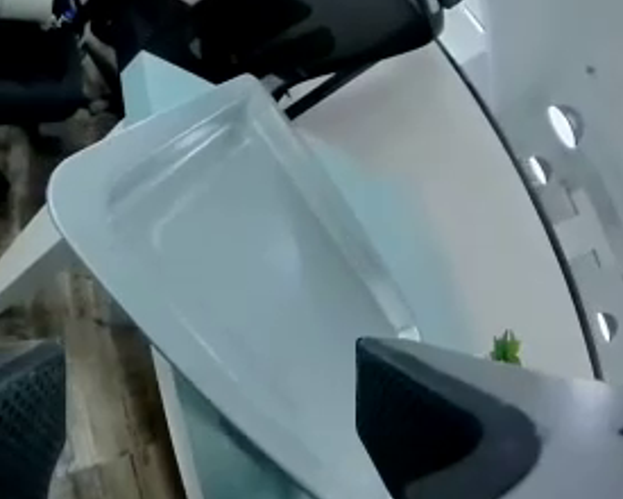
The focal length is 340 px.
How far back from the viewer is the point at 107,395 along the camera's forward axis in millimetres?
765

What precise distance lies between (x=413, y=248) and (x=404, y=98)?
0.516 m

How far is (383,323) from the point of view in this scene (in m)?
0.324

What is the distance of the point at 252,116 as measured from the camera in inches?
9.66

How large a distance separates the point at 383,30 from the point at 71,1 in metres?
0.681

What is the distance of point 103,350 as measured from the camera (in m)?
0.792

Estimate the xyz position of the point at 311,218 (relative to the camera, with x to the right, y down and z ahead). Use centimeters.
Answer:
(0.0, -2.4, 27.5)

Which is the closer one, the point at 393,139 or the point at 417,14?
the point at 417,14

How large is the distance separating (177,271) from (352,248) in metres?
0.179

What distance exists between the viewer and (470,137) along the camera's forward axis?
828 millimetres

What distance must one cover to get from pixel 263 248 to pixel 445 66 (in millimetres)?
874

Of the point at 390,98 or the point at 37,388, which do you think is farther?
the point at 390,98

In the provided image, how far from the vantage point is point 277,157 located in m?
0.262

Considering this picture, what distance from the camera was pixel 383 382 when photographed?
0.258ft

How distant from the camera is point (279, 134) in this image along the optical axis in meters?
0.257

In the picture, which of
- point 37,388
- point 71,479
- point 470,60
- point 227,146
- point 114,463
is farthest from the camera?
point 470,60

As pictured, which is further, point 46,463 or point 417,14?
point 417,14

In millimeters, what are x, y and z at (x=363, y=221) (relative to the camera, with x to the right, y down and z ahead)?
(60, -31, 402)

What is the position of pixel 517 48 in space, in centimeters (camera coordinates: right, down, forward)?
(276.1, -234.5, 378.4)

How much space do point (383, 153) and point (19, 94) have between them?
2.827ft

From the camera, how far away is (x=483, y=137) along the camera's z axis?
812mm

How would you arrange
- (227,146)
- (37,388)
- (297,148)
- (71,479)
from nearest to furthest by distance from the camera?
(37,388), (227,146), (297,148), (71,479)

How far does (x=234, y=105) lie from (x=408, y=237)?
0.434m
